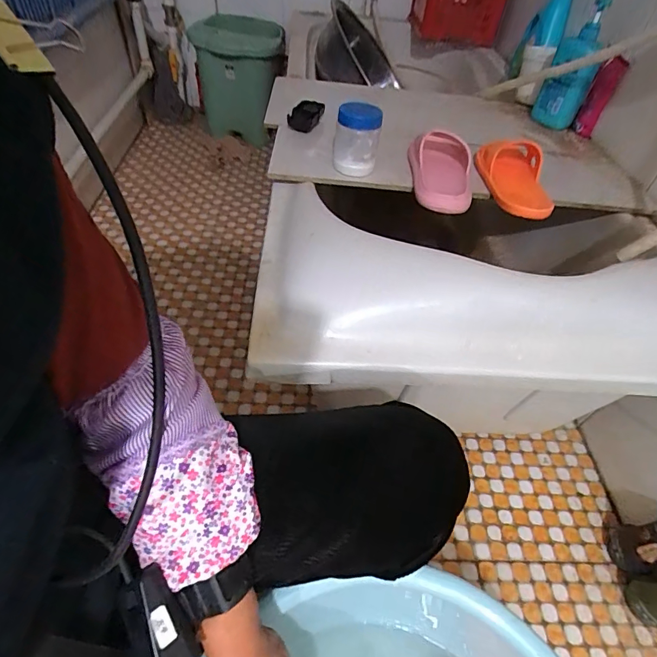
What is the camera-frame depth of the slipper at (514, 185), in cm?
77.6
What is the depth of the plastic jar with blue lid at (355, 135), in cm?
74.8
